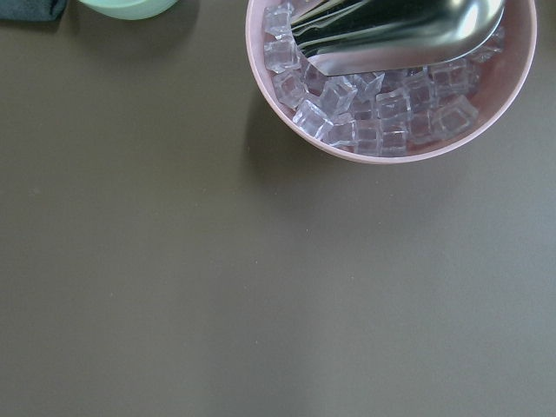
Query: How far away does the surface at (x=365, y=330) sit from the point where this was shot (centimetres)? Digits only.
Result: 35.0
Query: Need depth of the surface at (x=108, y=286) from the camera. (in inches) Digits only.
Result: 14.7
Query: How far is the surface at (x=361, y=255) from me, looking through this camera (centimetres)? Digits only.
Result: 35.7
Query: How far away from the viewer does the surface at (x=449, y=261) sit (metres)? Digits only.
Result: 0.351
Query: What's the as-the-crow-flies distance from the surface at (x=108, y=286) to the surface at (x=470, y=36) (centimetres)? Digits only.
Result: 36.2
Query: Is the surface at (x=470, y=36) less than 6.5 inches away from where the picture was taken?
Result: no
